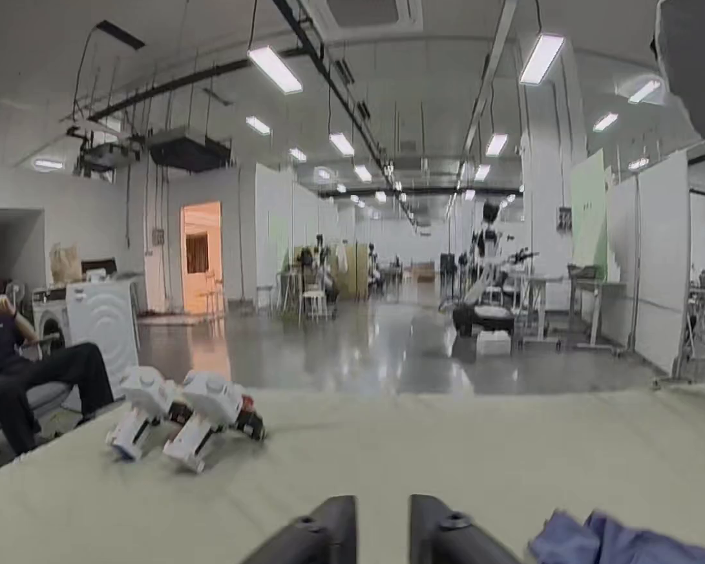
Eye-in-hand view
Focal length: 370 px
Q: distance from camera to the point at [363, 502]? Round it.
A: 50 cm
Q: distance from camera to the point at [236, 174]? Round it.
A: 697 cm
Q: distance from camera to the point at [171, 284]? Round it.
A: 701 cm
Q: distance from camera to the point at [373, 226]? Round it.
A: 741 cm
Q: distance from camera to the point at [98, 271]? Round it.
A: 224 cm
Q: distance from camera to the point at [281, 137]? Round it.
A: 751 cm
